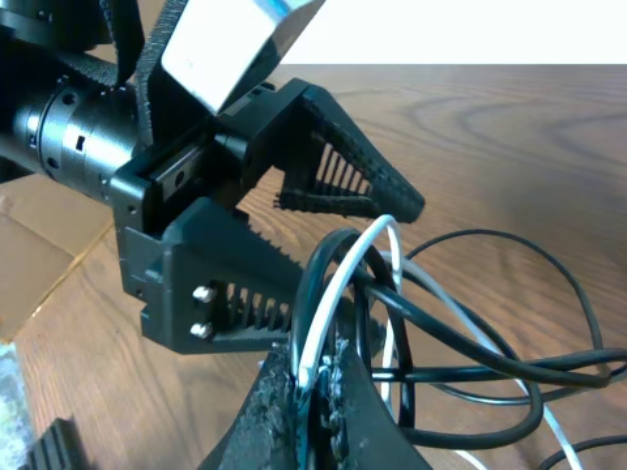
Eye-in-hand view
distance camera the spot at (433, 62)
approximately 0.643 m

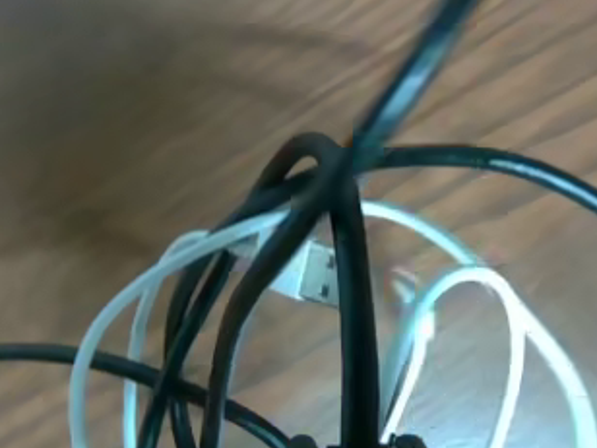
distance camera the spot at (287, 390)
approximately 0.223 m

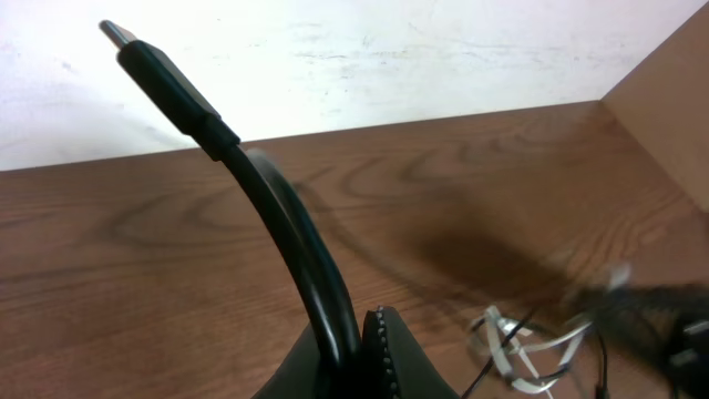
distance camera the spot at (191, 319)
approximately 0.366 m

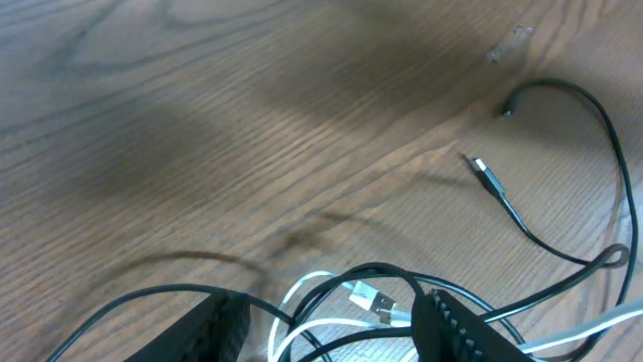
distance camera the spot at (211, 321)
approximately 0.072 m

